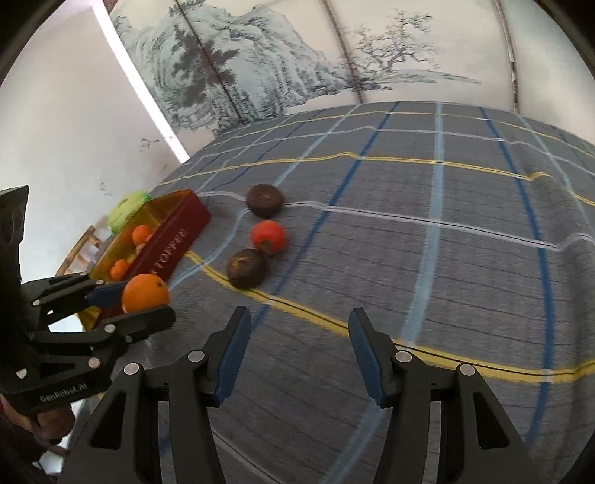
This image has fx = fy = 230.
closer to camera (the spot at column 391, row 333 vs the spot at column 261, row 154): the spot at column 391, row 333
the spot at column 296, row 389 camera depth: 120 mm
the spot at column 328, row 301 camera distance: 156 mm
the spot at column 189, row 369 camera range: 64 mm
the spot at column 327, row 303 z distance from camera: 155 mm
the spot at column 208, row 382 depth: 64 mm
3D dist the spot at column 328, row 301 to the spot at column 208, row 382: 106 mm
